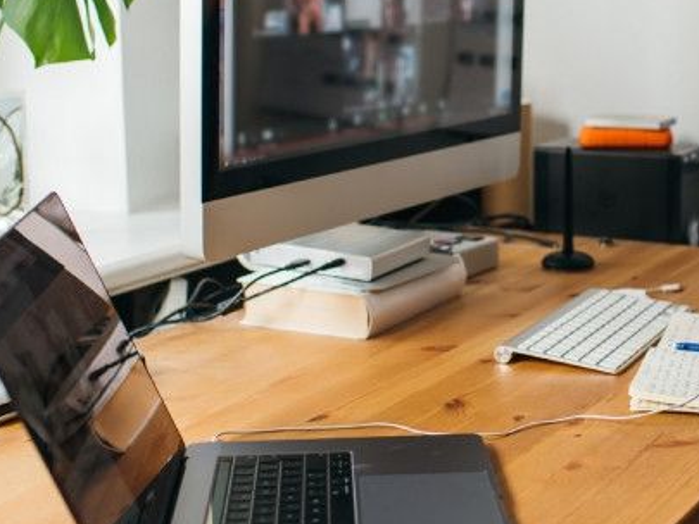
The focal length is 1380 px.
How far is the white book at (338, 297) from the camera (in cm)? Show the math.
Edges: (242, 321), (466, 283)
Real span ≈ 27.4 cm
Span in the image = √((466 − 242)² + (321 − 283)²) = 227 px
Distance from the camera = focal length × real span / span in the image = 1380 × 27.4 / 227 = 166.6 cm
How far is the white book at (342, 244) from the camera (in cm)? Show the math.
Edges: (240, 260), (431, 237)
Real span ≈ 24.0 cm
Span in the image = √((431 − 240)² + (260 − 237)²) = 192 px
Distance from the camera = focal length × real span / span in the image = 1380 × 24.0 / 192 = 172.5 cm
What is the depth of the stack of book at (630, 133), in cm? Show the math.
Edges: (576, 133), (673, 133)
Real span ≈ 16.0 cm
Span in the image = 673 − 576 = 97 px
Distance from the camera = focal length × real span / span in the image = 1380 × 16.0 / 97 = 227.6 cm
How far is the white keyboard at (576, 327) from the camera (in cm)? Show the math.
Edges: (494, 356), (680, 308)
Real span ≈ 22.5 cm
Span in the image = √((680 − 494)² + (356 − 308)²) = 192 px
Distance from the camera = focal length × real span / span in the image = 1380 × 22.5 / 192 = 161.7 cm
